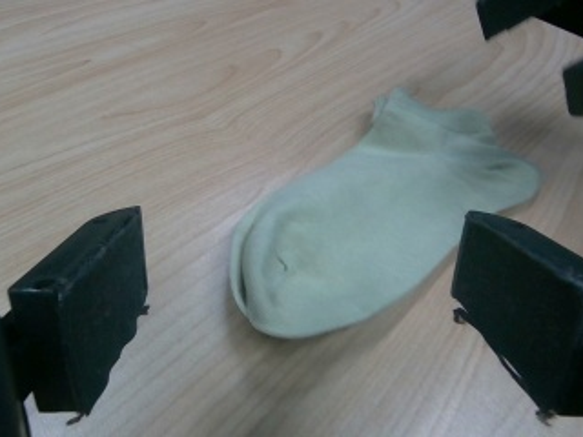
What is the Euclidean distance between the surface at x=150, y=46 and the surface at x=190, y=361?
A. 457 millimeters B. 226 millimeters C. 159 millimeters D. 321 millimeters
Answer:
B
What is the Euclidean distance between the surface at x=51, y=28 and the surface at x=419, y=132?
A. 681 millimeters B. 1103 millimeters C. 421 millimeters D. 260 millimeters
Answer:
D
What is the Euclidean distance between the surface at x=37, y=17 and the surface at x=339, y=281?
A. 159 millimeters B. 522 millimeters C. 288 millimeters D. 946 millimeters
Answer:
C
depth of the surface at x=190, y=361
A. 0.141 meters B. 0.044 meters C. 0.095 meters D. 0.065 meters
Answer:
A
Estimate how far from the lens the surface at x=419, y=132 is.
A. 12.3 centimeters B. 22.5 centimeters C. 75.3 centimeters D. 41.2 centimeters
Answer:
B
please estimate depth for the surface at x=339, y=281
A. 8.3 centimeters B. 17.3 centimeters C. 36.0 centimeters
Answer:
B
